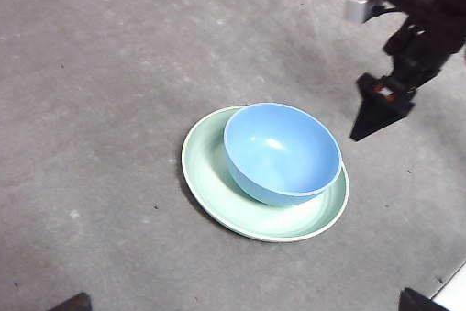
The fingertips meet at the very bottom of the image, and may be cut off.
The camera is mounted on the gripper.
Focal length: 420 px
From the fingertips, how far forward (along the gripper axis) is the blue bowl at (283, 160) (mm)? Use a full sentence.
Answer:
Only counting the approach direction, the blue bowl at (283, 160) is forward of the fingertip plane by 396 mm.
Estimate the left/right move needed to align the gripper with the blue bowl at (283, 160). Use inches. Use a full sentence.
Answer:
Measured sideways from the fingers, the position of the blue bowl at (283, 160) is 1.7 in right.
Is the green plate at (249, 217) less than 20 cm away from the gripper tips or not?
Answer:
no
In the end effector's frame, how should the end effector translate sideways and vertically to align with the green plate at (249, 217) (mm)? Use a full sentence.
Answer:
It's 2 mm right and 106 mm down in the gripper's frame.
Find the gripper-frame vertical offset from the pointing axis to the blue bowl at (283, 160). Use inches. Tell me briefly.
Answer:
It's 2.4 in down.
